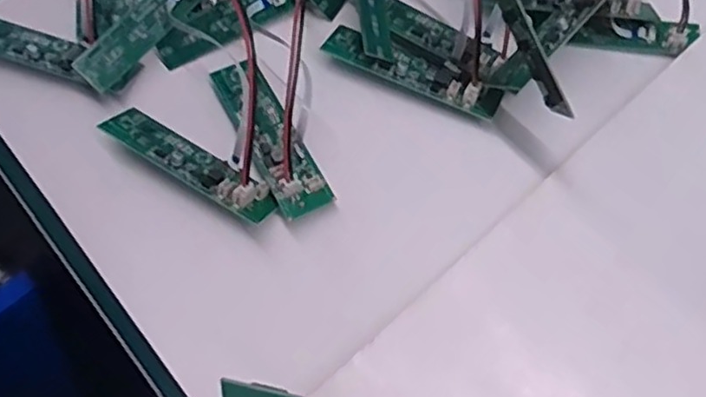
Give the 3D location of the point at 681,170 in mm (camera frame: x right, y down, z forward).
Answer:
(139, -12, 273)

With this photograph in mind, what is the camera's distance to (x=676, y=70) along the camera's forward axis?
28.9 cm

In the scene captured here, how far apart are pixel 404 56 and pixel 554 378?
151 mm

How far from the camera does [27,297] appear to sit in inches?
18.42

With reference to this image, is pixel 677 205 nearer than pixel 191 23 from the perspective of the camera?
Yes

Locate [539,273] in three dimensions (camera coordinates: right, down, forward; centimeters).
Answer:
(7.4, 3.0, 25.9)

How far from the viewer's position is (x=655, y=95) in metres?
0.287

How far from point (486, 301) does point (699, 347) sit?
82 mm

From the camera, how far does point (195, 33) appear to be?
0.311 meters

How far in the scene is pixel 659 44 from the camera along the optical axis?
0.295 m

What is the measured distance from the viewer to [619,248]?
26.3 cm

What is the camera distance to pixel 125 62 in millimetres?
301

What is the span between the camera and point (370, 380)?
0.801 feet

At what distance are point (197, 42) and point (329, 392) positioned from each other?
0.561 feet

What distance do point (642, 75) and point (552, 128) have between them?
0.166 feet

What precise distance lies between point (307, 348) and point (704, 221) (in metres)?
0.168

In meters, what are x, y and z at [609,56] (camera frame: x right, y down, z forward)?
(0.117, -0.064, 0.296)

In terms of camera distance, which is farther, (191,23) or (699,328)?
(191,23)

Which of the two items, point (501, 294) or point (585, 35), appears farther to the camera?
point (585, 35)

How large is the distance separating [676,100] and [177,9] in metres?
0.228

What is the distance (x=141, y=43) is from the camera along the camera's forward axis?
0.302 metres
